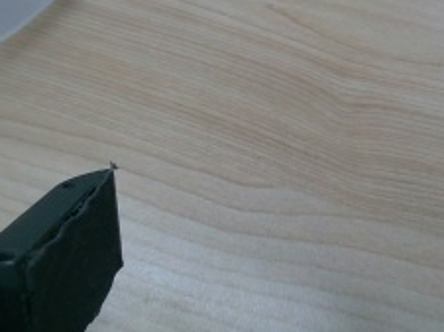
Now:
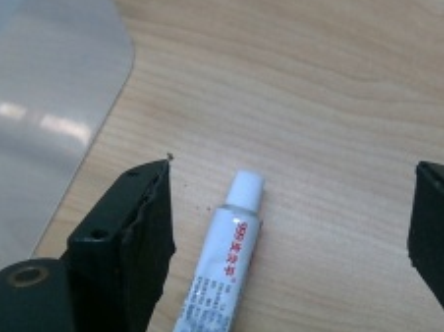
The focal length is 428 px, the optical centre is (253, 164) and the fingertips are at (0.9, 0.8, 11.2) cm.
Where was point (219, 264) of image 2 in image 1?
out of view
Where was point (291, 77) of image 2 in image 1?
[154, 183]
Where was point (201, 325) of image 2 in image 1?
out of view
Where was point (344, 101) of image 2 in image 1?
[225, 215]
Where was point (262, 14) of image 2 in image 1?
[125, 104]
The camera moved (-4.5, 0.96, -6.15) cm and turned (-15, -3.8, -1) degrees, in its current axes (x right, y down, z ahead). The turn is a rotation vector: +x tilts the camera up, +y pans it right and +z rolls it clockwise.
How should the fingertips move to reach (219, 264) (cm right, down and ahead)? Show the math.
Match in image 1: out of view, so can't triangulate
Depth ≈ 17.4 cm
Right of the camera = (x - centre x) * depth / focal length = (219 - 253) * 17.4 / 428 = -1.4 cm
Down from the camera = (y - centre y) * depth / focal length = (264 - 164) * 17.4 / 428 = 4.1 cm
From the fingertips = (right, down, depth) - fingertips = (-1.4, 4.1, 17.4) - (0.9, 0.8, 11.2) = (-2.3, 3.3, 6.2) cm
Between the fingers? no
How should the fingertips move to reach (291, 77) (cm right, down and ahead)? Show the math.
Match in image 1: (154, 183)
Lens distortion: small
Corrected for the turn = (154, 183) rotated by (15, 3.8, 1) degrees = (182, 68)
Parallax in x = 182 - 291 = -109 px
Pixels from centre = 182 - 253 = -71 px
Depth = (focal length * move right - pixels from centre * move ahead) / parallax = (428 * (-4.5) - (-71) * (-6.15)) / (-109) = (-1926 - 436.65) / (-109) = -2362.65 / (-109) = 21.7 cm
Right of the camera = (x - centre x) * depth / focal length = (291 - 253) * 21.7 / 428 = 1.9 cm
Down from the camera = (y - centre y) * depth / focal length = (77 - 164) * 21.7 / 428 = -4.4 cm
From the fingertips = (right, down, depth) - fingertips = (1.9, -4.4, 21.7) - (0.9, 0.8, 11.2) = (1.0, -5.2, 10.5) cm
Between the fingers? no
